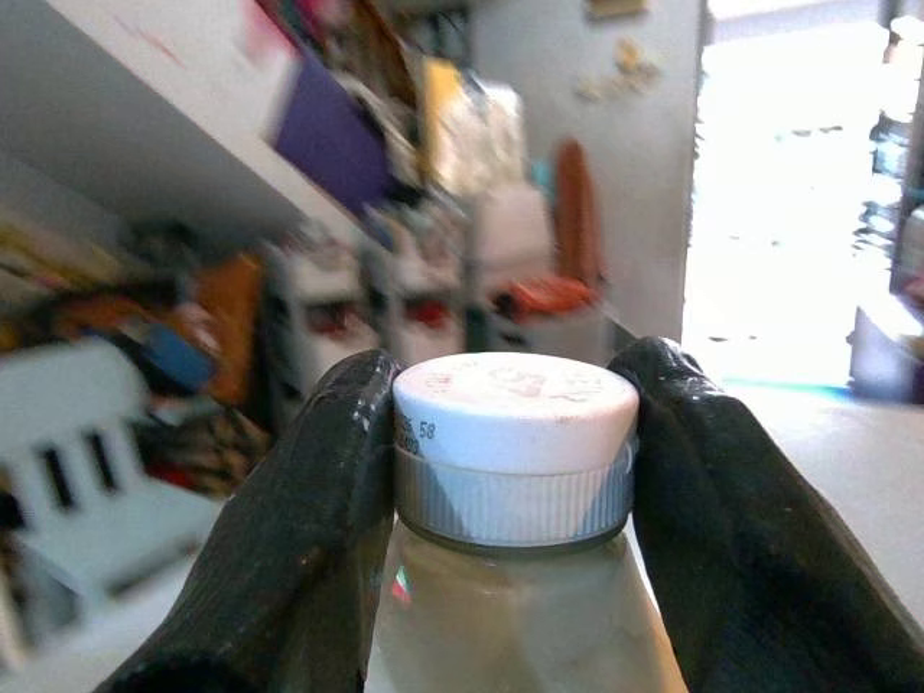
- Compute the depth of the white screw cap at column 514, row 420 in camera coordinates. (in mm)
- 73 mm
- Give me the width of the white screw cap at column 514, row 420, please. (in mm)
- 33 mm
